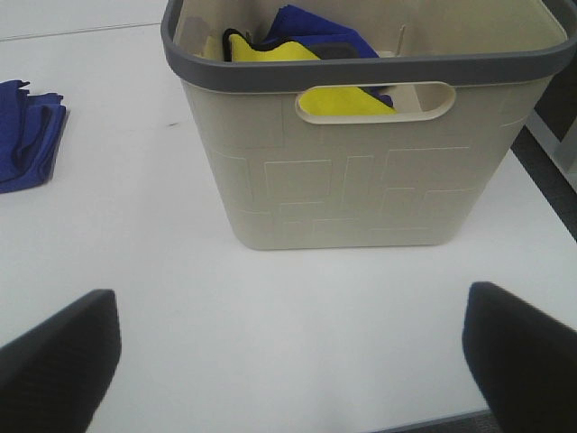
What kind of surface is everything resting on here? A smooth white tabletop
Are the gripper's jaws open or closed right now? The gripper looks open, with its two dark fingers spread wide apart.
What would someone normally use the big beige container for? Storing or carrying things
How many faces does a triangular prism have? Five
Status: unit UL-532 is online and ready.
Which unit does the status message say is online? UL-532
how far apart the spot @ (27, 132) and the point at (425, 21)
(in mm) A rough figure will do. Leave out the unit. 483
